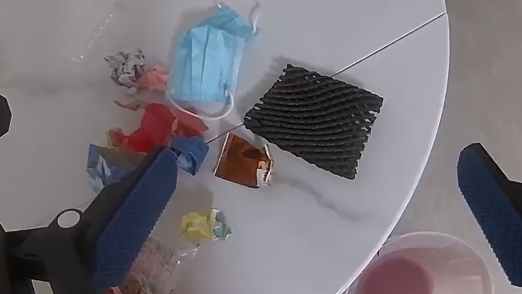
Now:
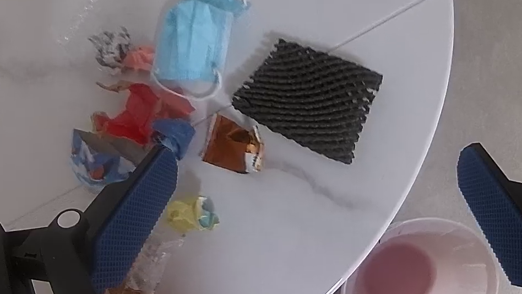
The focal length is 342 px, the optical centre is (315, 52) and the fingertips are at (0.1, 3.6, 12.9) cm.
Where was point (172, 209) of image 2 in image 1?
[186, 220]
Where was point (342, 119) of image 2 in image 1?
[346, 139]
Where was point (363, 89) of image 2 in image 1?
[365, 111]
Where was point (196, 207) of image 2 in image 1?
[210, 218]
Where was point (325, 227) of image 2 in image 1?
[330, 237]
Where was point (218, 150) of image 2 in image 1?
[230, 166]
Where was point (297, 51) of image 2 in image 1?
[304, 76]
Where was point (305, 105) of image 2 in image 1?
[312, 125]
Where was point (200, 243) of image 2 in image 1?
[213, 252]
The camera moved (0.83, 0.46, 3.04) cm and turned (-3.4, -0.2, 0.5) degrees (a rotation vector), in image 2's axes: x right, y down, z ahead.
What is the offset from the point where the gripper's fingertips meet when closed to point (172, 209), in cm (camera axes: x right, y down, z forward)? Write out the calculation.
In image 1: (186, 220)
Lens distortion: too large to triangulate
Estimated depth ≈ 28.6 cm
Right of the camera ≈ -14.0 cm
Down from the camera ≈ 15.3 cm
Offset = (right, down, depth) - fingertips = (-14.0, 15.3, 28.6) - (0.1, 3.6, 12.9) = (-14.1, 11.7, 15.7) cm
Would closing now pinch that exact spot? no
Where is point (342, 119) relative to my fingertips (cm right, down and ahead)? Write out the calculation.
In image 1: (346, 139)
Lens distortion: small
Corrected for the turn = (346, 139) rotated by (3.4, 0.2, -0.5) degrees = (347, 117)
Shift in x = 347 - 342 = 5 px, too small to triangulate
Estimated depth ≈ 32.5 cm
Right of the camera = (x - centre x) * depth / focal length = (342 - 315) * 32.5 / 342 = 2.6 cm
Down from the camera = (y - centre y) * depth / focal length = (119 - 52) * 32.5 / 342 = 6.4 cm
Offset = (right, down, depth) - fingertips = (2.6, 6.4, 32.5) - (0.1, 3.6, 12.9) = (2.5, 2.8, 19.6) cm
Would closing now pinch that exact spot? no
